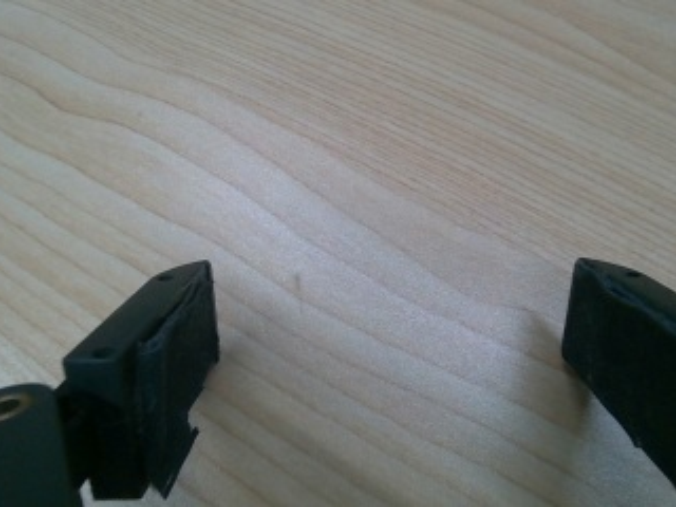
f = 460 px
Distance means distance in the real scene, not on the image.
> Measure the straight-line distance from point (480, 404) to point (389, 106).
~0.091 meters
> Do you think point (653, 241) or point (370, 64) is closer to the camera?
point (653, 241)
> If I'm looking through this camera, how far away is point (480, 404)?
~0.098 meters
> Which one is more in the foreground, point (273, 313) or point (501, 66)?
point (273, 313)
